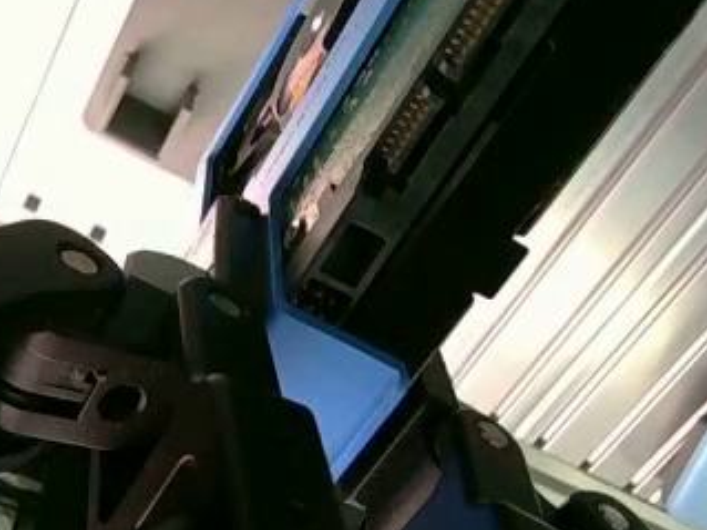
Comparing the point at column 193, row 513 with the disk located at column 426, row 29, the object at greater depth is the disk located at column 426, row 29.
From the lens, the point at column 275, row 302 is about 13 centimetres away.
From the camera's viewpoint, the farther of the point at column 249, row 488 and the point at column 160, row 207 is the point at column 160, row 207.
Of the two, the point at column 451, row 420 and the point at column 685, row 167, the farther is the point at column 685, row 167.
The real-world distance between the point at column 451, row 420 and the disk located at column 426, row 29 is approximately 6 centimetres.
